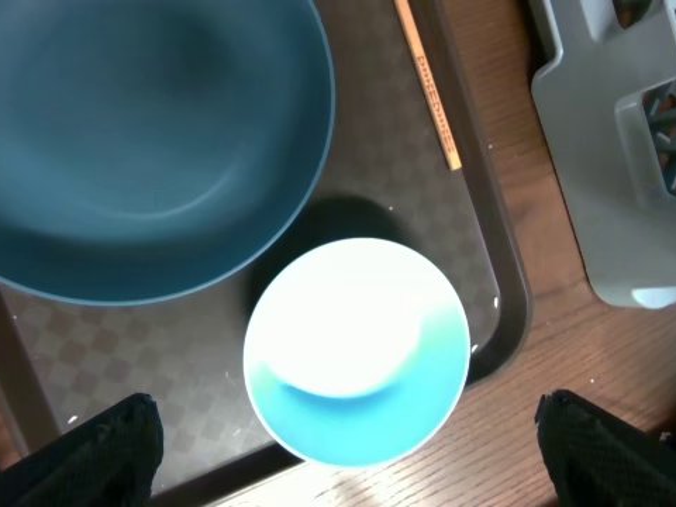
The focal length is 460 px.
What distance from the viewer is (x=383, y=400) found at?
0.895 feet

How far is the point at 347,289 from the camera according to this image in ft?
0.900

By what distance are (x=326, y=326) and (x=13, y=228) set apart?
0.167m

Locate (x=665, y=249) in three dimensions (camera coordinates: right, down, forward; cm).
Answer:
(18.5, -0.2, 25.2)

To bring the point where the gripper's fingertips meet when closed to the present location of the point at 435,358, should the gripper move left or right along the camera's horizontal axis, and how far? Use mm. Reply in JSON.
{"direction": "right", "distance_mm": 56}

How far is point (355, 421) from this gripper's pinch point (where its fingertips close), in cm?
18.2

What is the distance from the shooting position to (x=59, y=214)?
240 millimetres

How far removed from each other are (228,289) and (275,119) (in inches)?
3.94

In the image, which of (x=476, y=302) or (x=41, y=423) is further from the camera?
(x=476, y=302)

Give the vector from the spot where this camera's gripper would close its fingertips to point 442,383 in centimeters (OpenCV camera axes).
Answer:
(5.8, 3.9, 15.9)

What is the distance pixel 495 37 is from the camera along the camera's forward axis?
0.978 ft

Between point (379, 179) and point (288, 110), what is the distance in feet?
0.228

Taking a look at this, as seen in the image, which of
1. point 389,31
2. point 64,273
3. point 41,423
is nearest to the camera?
point 64,273

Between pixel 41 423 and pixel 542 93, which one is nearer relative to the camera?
pixel 41 423

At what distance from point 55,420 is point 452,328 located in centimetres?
22.2

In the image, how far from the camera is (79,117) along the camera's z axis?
9.64 inches

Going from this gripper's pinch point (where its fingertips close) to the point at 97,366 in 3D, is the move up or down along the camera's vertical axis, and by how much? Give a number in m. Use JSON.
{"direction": "down", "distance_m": 0.028}

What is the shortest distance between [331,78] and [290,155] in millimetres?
45

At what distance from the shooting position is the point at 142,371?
25.6cm

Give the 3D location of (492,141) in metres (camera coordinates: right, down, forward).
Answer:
(0.102, -0.074, 0.300)

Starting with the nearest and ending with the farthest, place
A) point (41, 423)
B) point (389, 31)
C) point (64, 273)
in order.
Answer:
point (64, 273) → point (41, 423) → point (389, 31)

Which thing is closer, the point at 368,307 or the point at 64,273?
the point at 64,273

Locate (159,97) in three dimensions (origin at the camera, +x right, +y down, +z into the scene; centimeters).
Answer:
(-9.8, -8.6, 25.4)

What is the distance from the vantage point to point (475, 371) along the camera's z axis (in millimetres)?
293

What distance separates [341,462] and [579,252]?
0.703 ft

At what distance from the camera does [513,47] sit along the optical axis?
0.301m

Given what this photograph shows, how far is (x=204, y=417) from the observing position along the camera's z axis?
264 millimetres
